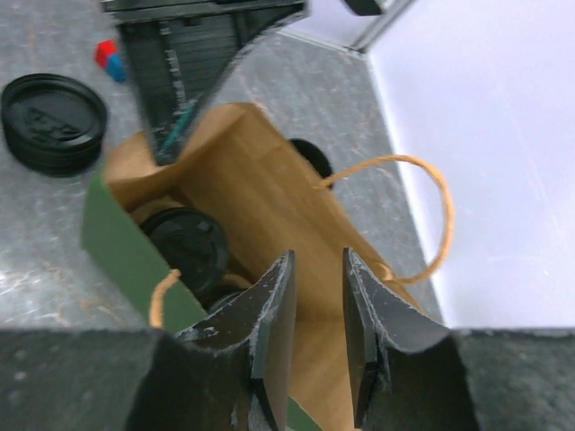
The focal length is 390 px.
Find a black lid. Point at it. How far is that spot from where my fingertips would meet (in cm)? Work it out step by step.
Where the fingertips would meet: pixel (319, 260), depth ≈ 15.0 cm
Black lid: pixel (54, 116), depth ≈ 39.9 cm
Forward = object depth - fingertip depth = 39.9 - 15.0 = 24.9 cm
Right of the fingertips ≈ -27.8 cm
Down from the fingertips ≈ -12.1 cm
Straight-line distance = sqrt(forward^2 + right^2 + down^2) = sqrt(24.9^2 + (-27.8)^2 + (-12.1)^2) = 39.2 cm
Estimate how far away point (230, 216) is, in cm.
38.6
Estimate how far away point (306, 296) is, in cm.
40.1
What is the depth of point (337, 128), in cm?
74.2
